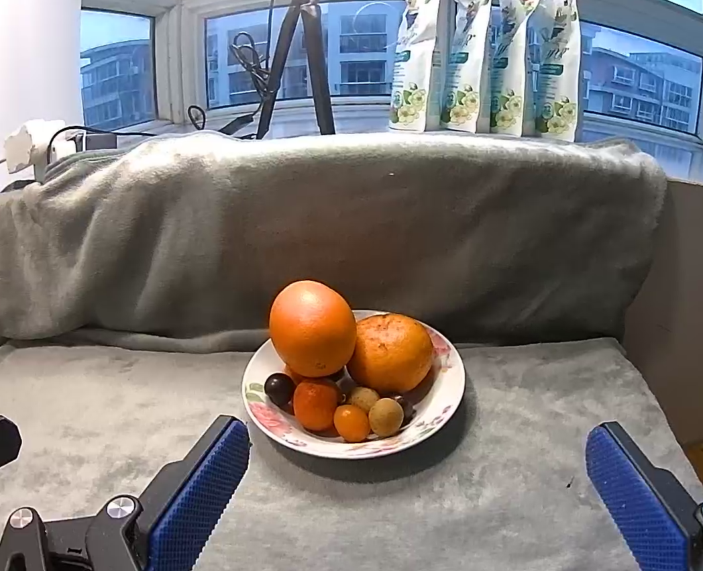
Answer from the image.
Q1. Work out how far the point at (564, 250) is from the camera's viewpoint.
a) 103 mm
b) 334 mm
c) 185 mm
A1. b) 334 mm

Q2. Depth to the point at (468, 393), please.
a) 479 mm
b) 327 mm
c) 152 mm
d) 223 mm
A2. b) 327 mm

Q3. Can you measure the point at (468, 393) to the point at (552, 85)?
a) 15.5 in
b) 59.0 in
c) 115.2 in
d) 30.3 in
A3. a) 15.5 in

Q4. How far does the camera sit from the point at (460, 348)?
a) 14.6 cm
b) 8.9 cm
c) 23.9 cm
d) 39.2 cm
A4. d) 39.2 cm

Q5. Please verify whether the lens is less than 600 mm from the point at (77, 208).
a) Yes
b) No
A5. a) Yes

